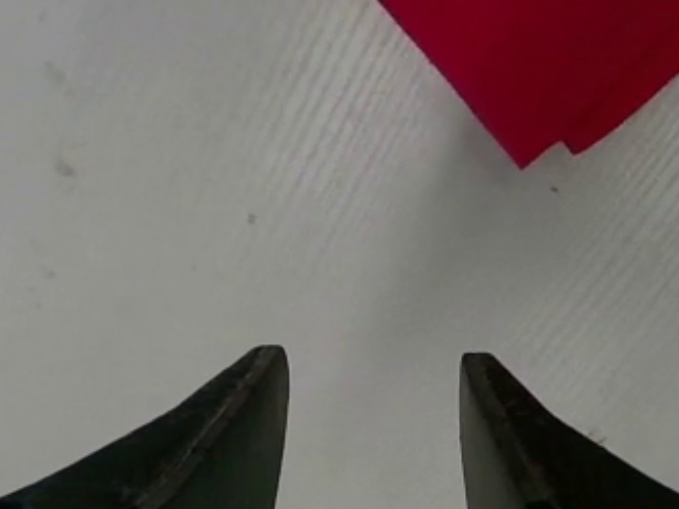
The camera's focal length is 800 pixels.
**Which one is less deep in the scene, point (591, 505) or point (310, 356)? Return JSON.**
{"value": "point (591, 505)"}

**Depth-wise, how much farther is point (120, 269) than point (474, 118), in cm? Return JSON.**
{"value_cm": 4.1}

**Find the depth of point (304, 27). In cm, please. Return JSON.**
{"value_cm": 23.7}

**what depth is point (288, 27) at
In cm, please. Return JSON.**
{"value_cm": 23.8}

